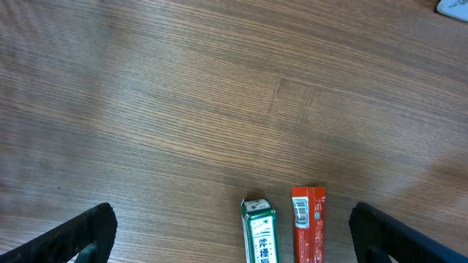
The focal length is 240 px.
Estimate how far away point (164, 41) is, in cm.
22.2
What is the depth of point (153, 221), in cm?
24.0
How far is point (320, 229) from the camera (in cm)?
25.0
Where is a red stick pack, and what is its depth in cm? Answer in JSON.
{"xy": [308, 226], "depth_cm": 24.7}
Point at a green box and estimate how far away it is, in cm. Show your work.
Position in the image: (260, 235)
Edge pixels: (244, 233), (275, 230)
Span in pixels = √((275 − 244)² + (233 − 230)²) = 31 px
Real span ≈ 3.0 cm
Distance from the camera = focal length × real span ÷ span in pixels = 240 × 3.0 ÷ 31 = 23.2 cm
